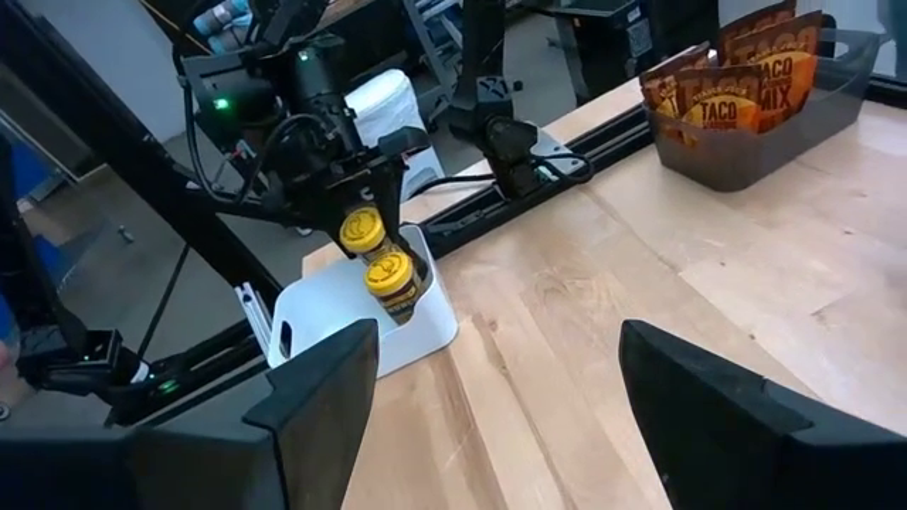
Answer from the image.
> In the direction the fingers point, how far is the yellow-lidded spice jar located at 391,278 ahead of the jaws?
The yellow-lidded spice jar located at 391,278 is 0.313 m ahead.
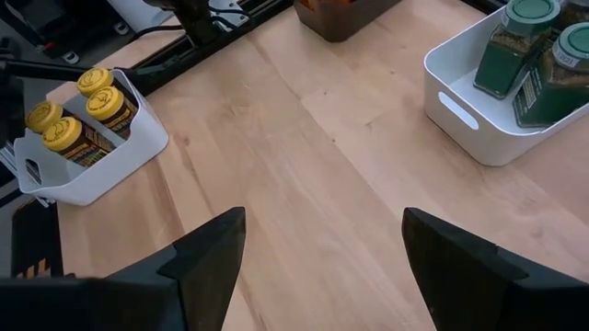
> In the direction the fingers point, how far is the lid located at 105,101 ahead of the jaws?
The lid located at 105,101 is 0.313 m ahead.
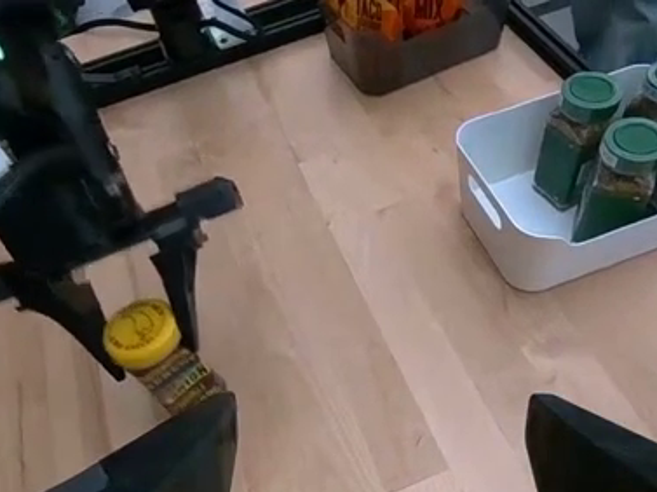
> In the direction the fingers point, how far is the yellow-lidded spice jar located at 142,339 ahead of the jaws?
The yellow-lidded spice jar located at 142,339 is 0.230 m ahead.
